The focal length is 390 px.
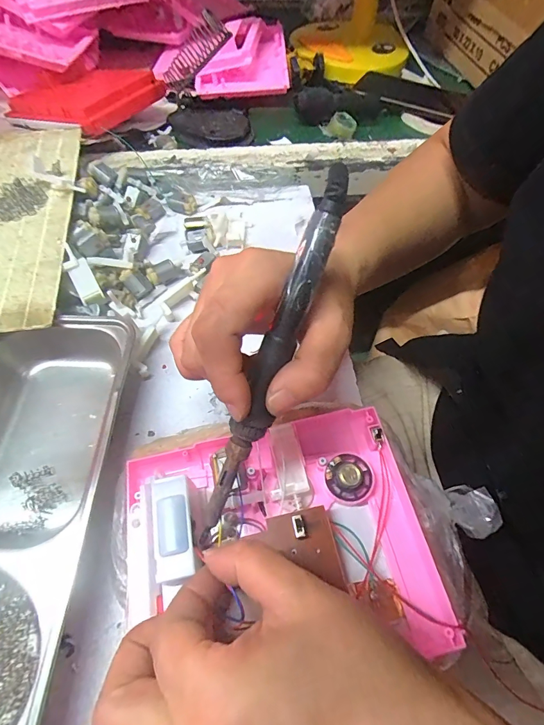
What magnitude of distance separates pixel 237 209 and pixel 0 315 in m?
0.259

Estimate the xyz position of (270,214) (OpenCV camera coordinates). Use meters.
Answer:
(-0.002, -0.166, 0.434)

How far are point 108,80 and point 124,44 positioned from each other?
0.130 meters

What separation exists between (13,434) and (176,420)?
0.122 metres

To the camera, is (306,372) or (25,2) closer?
(306,372)

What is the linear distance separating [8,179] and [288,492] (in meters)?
0.395

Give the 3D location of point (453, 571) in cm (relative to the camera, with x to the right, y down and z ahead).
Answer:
(10.6, 12.2, 22.5)

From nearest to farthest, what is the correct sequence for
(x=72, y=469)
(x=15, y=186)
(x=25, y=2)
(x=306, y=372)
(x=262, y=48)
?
1. (x=306, y=372)
2. (x=72, y=469)
3. (x=15, y=186)
4. (x=25, y=2)
5. (x=262, y=48)

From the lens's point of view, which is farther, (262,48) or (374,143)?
(262,48)

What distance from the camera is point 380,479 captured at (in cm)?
23.9

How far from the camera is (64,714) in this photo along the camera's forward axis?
0.209 metres

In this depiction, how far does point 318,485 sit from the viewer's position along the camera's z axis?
242 mm

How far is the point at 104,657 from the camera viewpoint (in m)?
0.224

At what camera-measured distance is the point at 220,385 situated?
0.567ft

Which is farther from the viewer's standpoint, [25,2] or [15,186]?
[25,2]

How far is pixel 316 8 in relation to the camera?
0.684 m

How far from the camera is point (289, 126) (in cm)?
51.7

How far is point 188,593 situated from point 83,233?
12.52 inches

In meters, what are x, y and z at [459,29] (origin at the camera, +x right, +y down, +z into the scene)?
(0.288, -0.513, 0.596)

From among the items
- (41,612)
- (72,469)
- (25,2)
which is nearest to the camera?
(41,612)

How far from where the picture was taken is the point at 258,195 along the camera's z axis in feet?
1.452

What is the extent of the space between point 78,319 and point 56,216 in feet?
0.398

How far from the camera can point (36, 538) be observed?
24.8 cm
